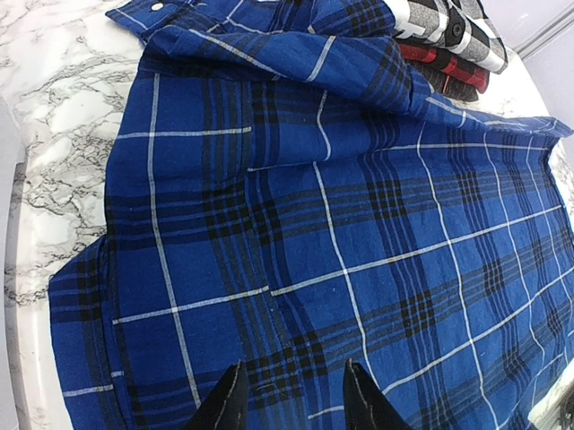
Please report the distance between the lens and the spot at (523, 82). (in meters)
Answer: roughly 0.481 m
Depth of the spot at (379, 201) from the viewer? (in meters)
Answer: roughly 0.261 m
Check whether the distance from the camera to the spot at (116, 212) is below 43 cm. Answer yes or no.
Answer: yes
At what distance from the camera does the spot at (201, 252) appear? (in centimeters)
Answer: roughly 20.2 cm
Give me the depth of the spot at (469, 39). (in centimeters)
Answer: roughly 23.9 cm
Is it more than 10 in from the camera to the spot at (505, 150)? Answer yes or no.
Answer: yes
